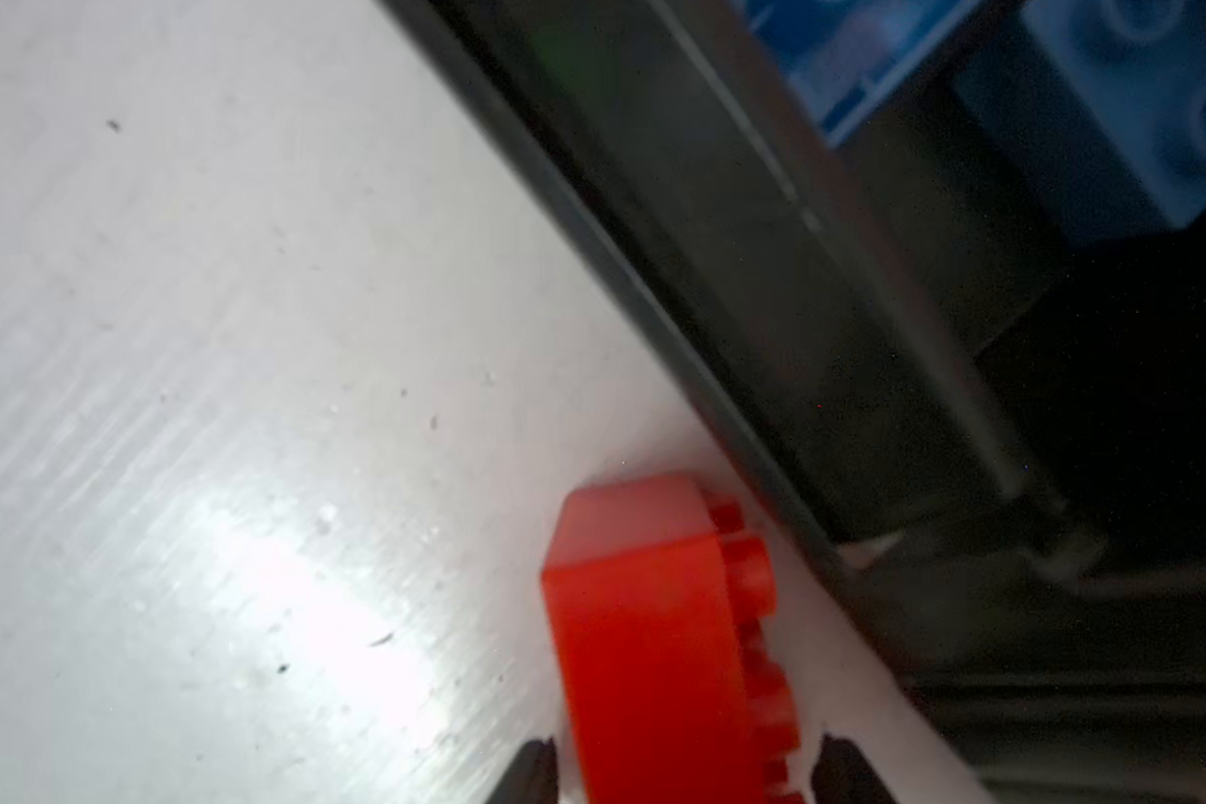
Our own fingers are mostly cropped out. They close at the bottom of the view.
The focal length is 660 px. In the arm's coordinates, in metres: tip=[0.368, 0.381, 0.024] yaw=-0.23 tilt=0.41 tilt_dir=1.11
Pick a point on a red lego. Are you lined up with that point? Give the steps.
Red lego: at (669, 734)
Where the gripper would land: (693, 781)
Gap right in the picture ≈ -0.005 m
Gap up in the picture ≈ 0.019 m
Picture right, in the arm's axes = (cos(yaw), sin(yaw)) = (cos(-0.23), sin(-0.23)) = (0.974, -0.228)
Picture up, in the arm's axes = (-sin(yaw), cos(yaw)) = (0.228, 0.974)
Move = gap right · picture right + gap up · picture up = -0.005 · (0.974, -0.228) + 0.019 · (0.228, 0.974) = (-0.001, 0.020) m
New position = tip + move = (0.368, 0.381) + (-0.001, 0.020) = (0.367, 0.401) m
Length of the move = √((-0.001)² + 0.020²) = 0.02002 m
Lined up (within 0.02 m)? 0.02002 ≥ 0.02, so no
